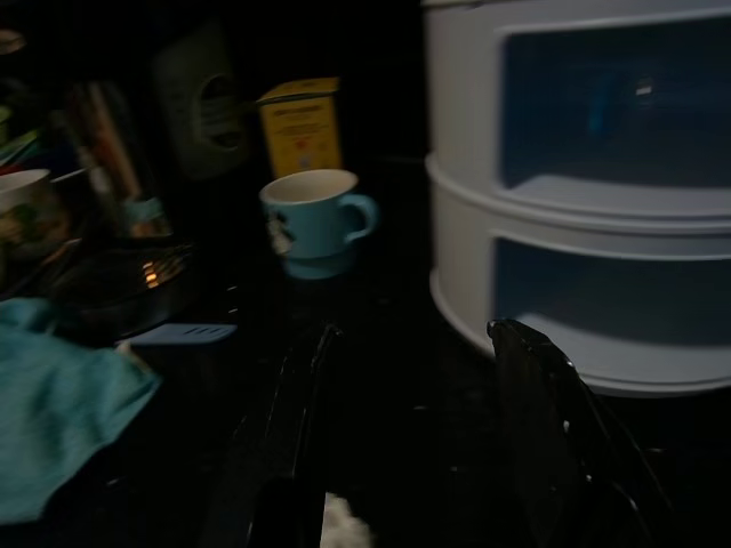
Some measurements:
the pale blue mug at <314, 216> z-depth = 15 in
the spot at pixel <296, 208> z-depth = 15 in
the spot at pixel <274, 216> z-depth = 16 in
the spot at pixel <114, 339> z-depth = 15 in
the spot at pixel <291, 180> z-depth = 18 in
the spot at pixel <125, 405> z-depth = 12 in
